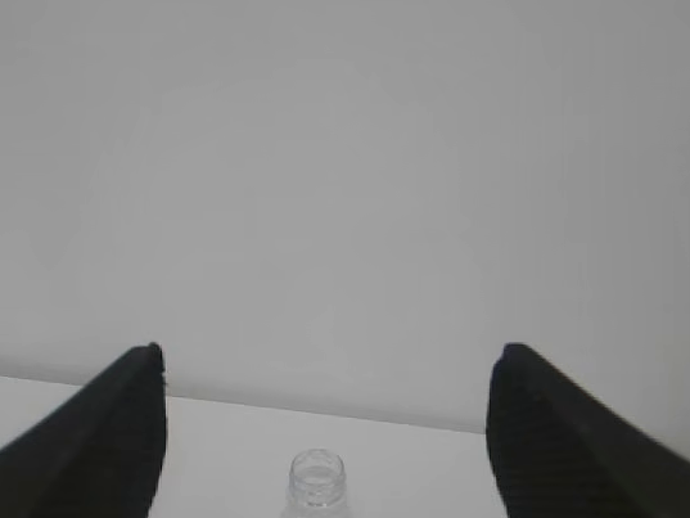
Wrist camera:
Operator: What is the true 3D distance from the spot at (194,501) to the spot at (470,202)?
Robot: approx. 34.2 cm
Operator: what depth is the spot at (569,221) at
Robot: approx. 53.6 cm
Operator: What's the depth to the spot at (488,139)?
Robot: approx. 51.4 cm
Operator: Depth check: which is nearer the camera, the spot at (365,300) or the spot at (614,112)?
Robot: the spot at (614,112)
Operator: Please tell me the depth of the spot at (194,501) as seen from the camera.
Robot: approx. 53.3 cm
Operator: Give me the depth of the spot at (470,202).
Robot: approx. 54.1 cm
